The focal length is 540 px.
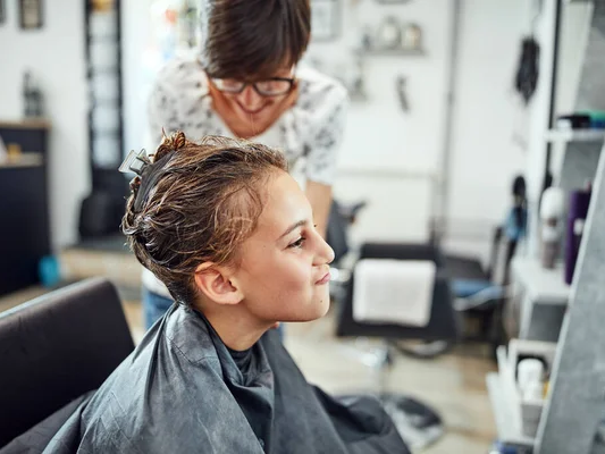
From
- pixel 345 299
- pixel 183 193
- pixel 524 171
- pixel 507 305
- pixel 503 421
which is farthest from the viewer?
pixel 524 171

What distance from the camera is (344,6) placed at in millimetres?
3912

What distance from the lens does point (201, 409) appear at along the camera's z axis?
2.43 ft

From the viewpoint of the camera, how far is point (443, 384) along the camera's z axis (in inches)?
104

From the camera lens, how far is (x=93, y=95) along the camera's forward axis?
4.33 meters

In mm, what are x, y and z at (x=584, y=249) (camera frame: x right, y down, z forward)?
(612, 48, 1189)

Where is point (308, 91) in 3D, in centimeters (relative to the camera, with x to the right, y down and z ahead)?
(1, -29, 117)

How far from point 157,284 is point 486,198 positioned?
324cm

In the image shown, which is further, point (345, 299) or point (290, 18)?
point (345, 299)

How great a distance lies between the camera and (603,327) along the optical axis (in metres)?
1.21

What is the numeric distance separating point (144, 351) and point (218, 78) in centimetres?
54

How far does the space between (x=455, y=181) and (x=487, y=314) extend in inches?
51.5

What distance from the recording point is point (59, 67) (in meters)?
4.34

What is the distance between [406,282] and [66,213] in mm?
3257

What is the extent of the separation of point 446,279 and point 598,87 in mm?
1032

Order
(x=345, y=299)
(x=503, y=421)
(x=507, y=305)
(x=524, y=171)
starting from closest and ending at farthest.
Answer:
(x=503, y=421) < (x=345, y=299) < (x=507, y=305) < (x=524, y=171)

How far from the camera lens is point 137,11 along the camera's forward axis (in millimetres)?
4177

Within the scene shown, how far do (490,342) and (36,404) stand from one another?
253 cm

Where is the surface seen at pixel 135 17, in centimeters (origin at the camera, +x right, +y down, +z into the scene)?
(-130, -163, 419)

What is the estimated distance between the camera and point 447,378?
2709mm

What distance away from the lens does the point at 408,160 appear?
13.2 ft

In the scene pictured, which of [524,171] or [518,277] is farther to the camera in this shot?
[524,171]

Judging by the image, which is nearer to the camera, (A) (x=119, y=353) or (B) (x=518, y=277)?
(A) (x=119, y=353)
